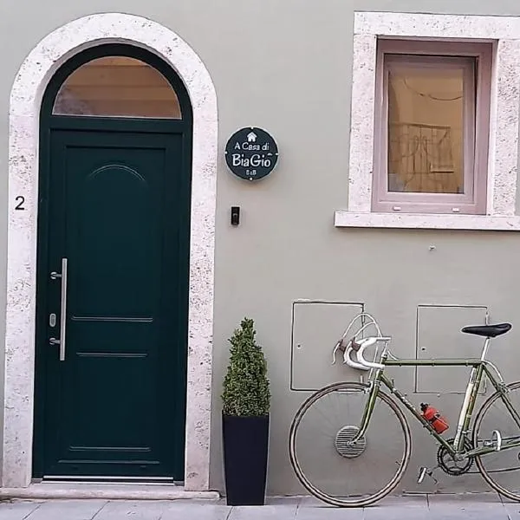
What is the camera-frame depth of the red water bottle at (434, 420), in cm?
592.2
